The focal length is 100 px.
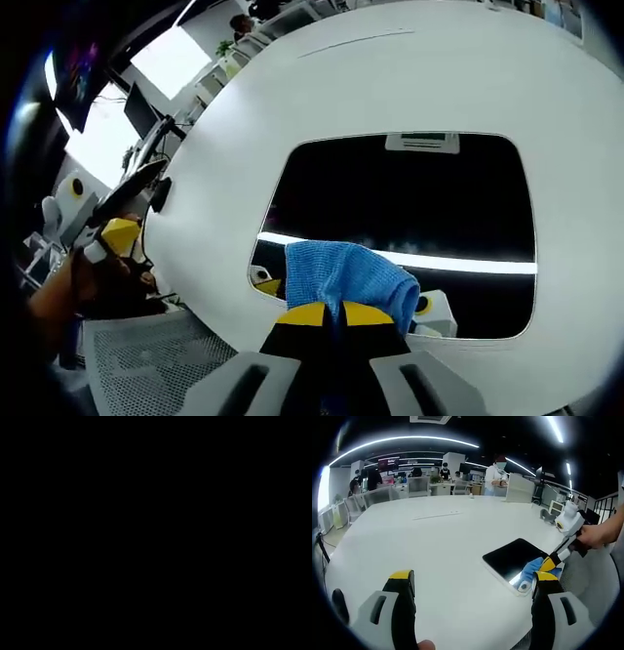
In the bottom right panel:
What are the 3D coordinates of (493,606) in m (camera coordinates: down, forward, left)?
(0.154, 0.173, -0.047)

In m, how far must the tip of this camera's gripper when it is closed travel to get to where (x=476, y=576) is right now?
0.141

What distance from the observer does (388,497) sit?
77.5 centimetres

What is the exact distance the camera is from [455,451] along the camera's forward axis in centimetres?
282.6

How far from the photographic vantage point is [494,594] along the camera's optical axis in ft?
0.668

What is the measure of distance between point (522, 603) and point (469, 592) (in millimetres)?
128

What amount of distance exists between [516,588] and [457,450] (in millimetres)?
4045

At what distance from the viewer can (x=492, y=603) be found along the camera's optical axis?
0.182 meters

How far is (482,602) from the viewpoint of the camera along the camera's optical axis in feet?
0.601

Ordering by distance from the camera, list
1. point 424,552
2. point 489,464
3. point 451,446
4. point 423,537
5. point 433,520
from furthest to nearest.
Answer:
point 489,464, point 451,446, point 433,520, point 423,537, point 424,552

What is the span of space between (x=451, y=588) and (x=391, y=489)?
113.1 centimetres

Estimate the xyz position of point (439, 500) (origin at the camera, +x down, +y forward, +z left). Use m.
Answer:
(-0.288, 0.857, 0.287)

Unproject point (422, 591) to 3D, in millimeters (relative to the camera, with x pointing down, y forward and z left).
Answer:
(131, 187, 111)

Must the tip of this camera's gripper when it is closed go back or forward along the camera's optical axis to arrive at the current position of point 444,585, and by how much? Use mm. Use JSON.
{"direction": "forward", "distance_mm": 92}

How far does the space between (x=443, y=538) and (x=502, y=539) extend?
0.819ft

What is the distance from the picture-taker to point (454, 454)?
2.677 m

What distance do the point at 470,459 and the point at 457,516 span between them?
12.554 feet

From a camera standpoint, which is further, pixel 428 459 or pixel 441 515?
pixel 428 459

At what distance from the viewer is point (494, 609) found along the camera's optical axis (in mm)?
168

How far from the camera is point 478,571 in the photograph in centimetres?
26.6

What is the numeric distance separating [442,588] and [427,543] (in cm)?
20.2

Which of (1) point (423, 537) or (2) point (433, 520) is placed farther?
(2) point (433, 520)

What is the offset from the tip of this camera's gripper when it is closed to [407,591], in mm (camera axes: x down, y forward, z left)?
(-2, -60, 50)

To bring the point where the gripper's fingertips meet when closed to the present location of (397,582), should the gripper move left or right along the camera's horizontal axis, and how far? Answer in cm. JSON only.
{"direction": "left", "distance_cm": 6.5}

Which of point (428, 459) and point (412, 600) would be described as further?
point (428, 459)

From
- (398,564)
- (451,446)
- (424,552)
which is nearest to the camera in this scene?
(398,564)

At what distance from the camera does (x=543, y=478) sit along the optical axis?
57.02 inches
